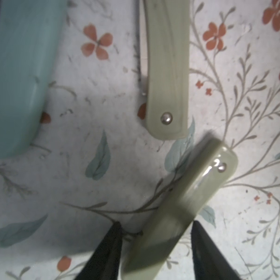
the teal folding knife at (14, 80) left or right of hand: left
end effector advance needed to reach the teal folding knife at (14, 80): 8 mm
